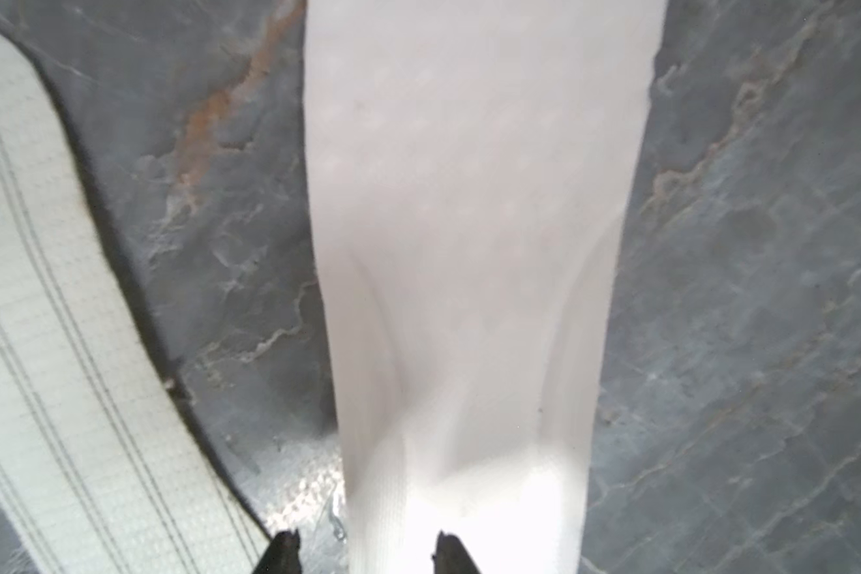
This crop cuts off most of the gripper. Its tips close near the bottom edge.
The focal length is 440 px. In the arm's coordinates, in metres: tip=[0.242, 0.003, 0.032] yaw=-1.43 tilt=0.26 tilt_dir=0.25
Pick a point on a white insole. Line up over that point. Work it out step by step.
White insole: at (480, 46)
Where the gripper would land: (377, 488)
Offset right in the picture: about 0.021 m
Offset up in the picture: about 0.101 m
Picture right, in the arm's axes = (cos(yaw), sin(yaw)) = (cos(-1.43), sin(-1.43)) = (0.140, -0.990)
Picture up, in the arm's axes = (-sin(yaw), cos(yaw)) = (0.990, 0.140)
Move = offset right * picture right + offset up * picture up = 0.021 * (0.140, -0.990) + 0.101 * (0.990, 0.140) = (0.103, -0.007) m
Target = tip + move = (0.242, 0.003) + (0.103, -0.007) = (0.345, -0.004) m
Distance to move = sqrt(0.103^2 + (-0.007)^2) = 0.103 m
Lined up before the move (within 0.02 m)? 0.103 >= 0.02, so no
